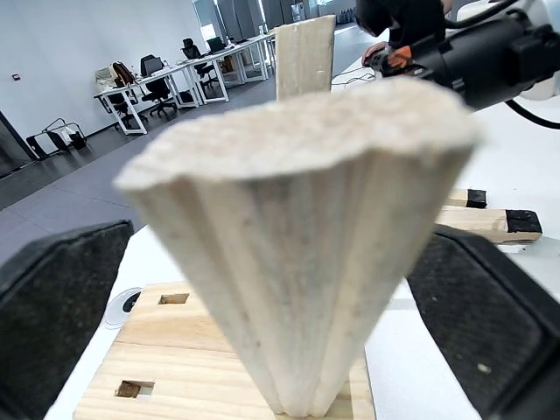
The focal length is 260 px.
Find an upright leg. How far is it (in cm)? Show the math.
Position in the image: (306, 262)
Edges: (202, 302), (471, 113)
Apparent size = √((471 - 202)² + (302 - 113)²) = 329 px
True size ≈ 6.1 cm
Distance = focal length · true size / apparent size = 260 · 6.1 / 329 = 4.8 cm
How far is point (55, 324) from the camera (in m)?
0.064
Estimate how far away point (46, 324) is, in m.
0.061
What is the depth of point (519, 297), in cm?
5.2
